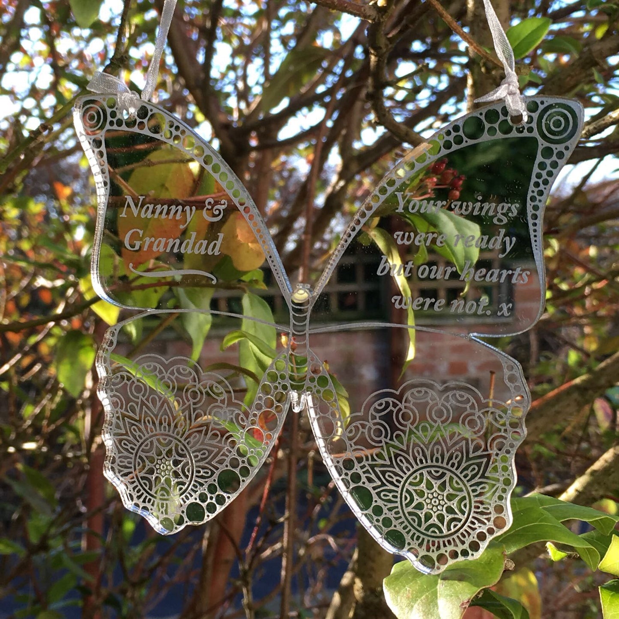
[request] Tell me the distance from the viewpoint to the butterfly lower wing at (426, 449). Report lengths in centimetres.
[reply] 20.3
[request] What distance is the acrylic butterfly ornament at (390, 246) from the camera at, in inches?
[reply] 8.0
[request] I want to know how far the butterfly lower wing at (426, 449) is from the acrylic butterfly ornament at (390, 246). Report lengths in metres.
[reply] 0.047
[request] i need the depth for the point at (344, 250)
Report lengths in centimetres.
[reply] 20.4
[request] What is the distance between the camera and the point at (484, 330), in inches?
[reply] 7.9
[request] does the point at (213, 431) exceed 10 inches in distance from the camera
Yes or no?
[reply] No.
